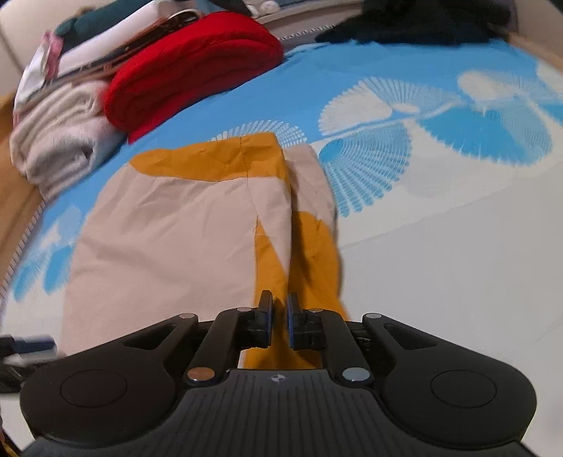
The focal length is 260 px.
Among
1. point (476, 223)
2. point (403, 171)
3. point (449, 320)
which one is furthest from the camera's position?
point (403, 171)

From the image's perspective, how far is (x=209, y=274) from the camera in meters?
0.208

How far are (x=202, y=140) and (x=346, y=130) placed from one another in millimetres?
333

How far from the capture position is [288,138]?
1.421 ft

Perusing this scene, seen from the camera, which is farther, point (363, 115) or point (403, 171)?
point (363, 115)

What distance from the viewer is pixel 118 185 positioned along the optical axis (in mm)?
293

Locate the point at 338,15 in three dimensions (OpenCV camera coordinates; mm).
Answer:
(269, -1010, 870)

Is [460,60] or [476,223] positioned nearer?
[476,223]

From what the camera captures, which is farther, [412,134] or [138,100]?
[138,100]

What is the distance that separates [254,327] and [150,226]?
0.208m

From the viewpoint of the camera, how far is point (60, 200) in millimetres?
781

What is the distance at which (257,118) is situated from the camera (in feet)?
1.703

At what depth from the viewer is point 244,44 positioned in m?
0.589

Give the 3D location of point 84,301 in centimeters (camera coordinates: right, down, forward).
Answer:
(-21.4, 7.2, 22.6)

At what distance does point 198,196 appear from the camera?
267 millimetres

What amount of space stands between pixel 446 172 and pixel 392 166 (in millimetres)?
72

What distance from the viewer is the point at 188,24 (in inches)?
23.59

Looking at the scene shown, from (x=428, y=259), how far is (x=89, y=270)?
36.6cm

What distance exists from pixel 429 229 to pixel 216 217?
21.4 cm

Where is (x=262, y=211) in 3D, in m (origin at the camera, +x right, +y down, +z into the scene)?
(-0.015, -0.022, 0.233)

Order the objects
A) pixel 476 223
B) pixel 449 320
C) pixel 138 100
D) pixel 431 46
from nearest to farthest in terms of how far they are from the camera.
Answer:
pixel 449 320 < pixel 476 223 < pixel 431 46 < pixel 138 100

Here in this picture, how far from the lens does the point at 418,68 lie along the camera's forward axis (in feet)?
1.510

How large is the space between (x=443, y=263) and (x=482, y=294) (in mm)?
51
